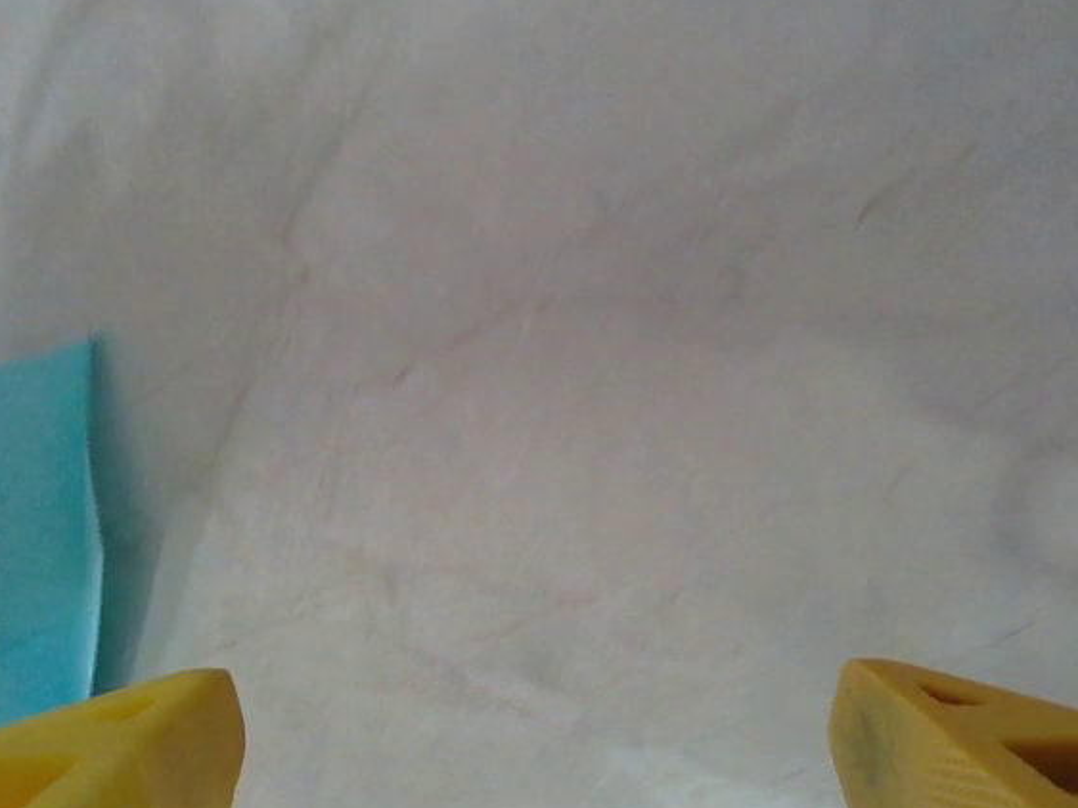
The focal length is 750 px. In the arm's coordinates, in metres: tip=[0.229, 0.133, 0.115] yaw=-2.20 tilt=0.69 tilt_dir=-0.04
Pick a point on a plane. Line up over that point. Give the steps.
Plane: pixel (4, 517)
Where the gripper would land: (713, 599)
Error right in the picture ≈ -0.264 m
Error up in the picture ≈ 0.022 m
Picture right, in the arm's axes = (cos(yaw), sin(yaw)) = (cos(-2.20), sin(-2.20)) = (-0.589, -0.808)
Picture up, in the arm's axes = (-sin(yaw), cos(yaw)) = (0.808, -0.589)
Move = error right × picture right + error up × picture up = -0.264 × (-0.589, -0.808) + 0.022 × (0.808, -0.589) = (0.173, 0.200) m
Goal = tip + move = (0.229, 0.133) + (0.173, 0.200) = (0.402, 0.333) m
Length of the move = √(0.173² + 0.200²) = 0.264 m
Lined up to begin with (within 0.02 m)? 0.264 ≥ 0.02, so no
